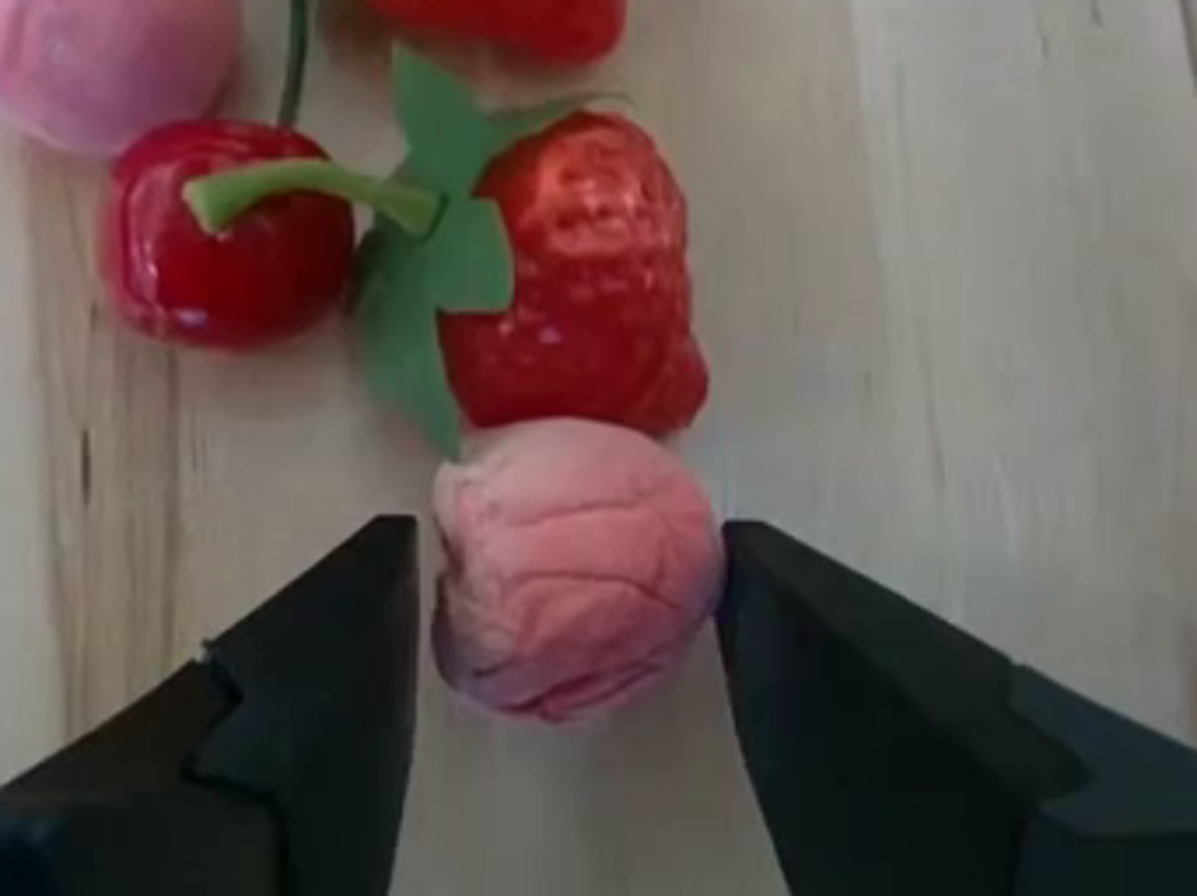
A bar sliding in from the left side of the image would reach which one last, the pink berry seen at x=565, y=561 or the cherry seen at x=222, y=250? the pink berry
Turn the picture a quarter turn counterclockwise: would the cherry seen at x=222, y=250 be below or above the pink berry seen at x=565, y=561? below
